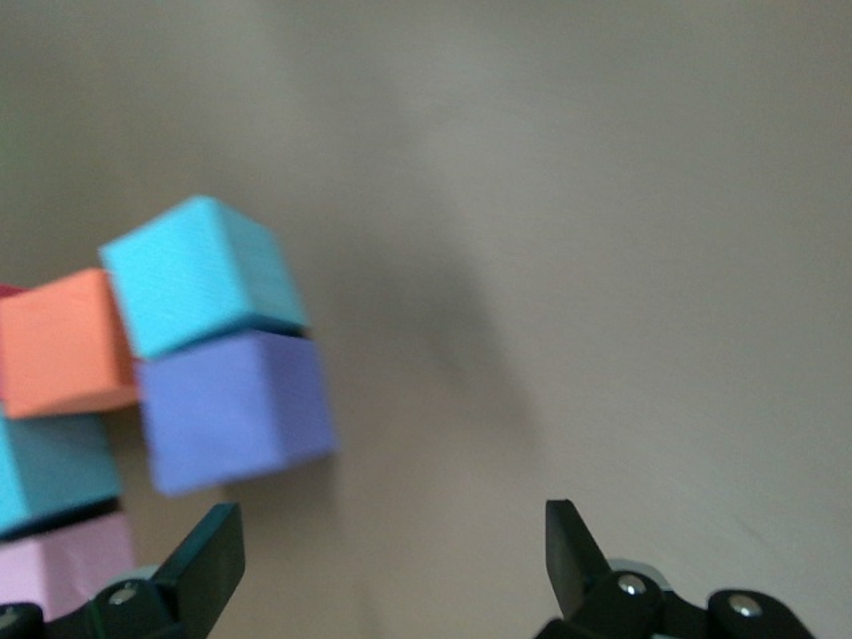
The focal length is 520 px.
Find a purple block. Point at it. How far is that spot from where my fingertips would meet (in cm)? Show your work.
Where the fingertips would meet: pixel (395, 509), depth ≈ 16.4 cm
Purple block: pixel (234, 406), depth ≈ 22.3 cm
Ahead = object depth - fingertip depth = 22.3 - 16.4 = 5.9 cm
Right of the fingertips ≈ -7.4 cm
Down from the fingertips ≈ -2.3 cm
Distance = √(ahead² + right² + down²) = √(5.9² + (-7.4)² + (-2.3)²) = 9.7 cm
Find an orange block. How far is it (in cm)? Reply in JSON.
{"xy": [63, 342], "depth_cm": 24.4}
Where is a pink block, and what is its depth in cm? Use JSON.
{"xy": [57, 569], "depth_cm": 25.1}
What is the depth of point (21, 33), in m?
0.353
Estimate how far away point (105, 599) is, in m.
0.101
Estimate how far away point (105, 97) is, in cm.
33.2
